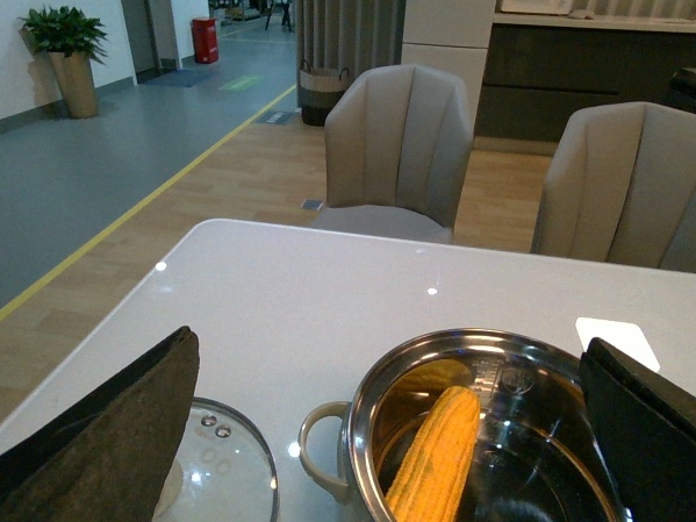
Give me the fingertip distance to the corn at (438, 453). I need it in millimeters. About 271 mm from the corn at (438, 453).
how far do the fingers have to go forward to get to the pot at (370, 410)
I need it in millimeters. The pot at (370, 410) is 169 mm ahead.
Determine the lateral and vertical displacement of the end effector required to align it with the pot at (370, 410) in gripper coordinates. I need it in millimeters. Move the gripper 10 mm to the right and 216 mm down.
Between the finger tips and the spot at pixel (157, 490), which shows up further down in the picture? The spot at pixel (157, 490) is further down in the picture.
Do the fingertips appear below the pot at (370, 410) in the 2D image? No.
